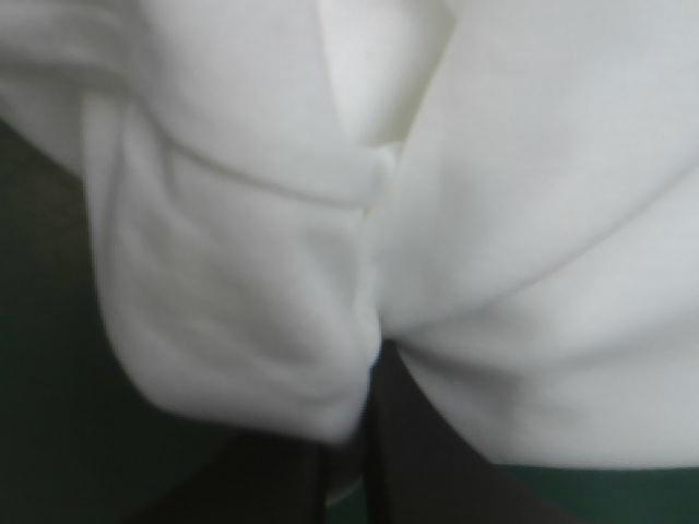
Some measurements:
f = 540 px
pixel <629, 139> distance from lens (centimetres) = 10.7
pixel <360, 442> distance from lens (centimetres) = 10.0
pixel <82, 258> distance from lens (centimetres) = 11.0
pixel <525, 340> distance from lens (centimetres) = 11.4
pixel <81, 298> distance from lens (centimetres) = 11.3
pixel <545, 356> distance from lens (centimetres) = 11.5
